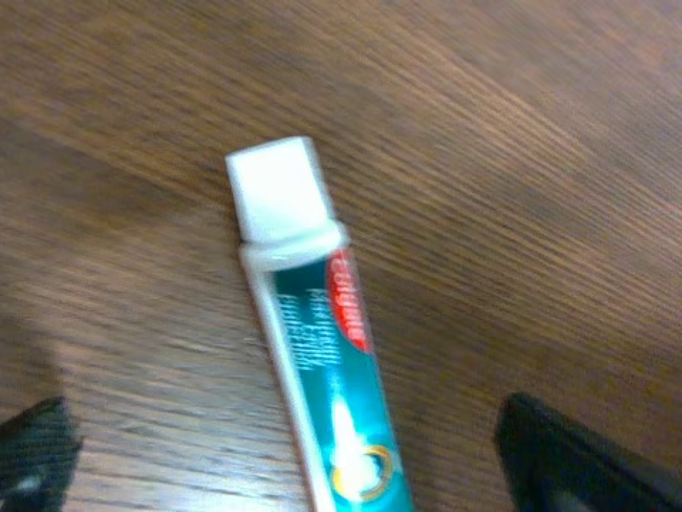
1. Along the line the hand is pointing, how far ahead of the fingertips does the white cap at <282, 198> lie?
17 mm
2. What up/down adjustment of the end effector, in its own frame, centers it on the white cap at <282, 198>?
up by 42 mm
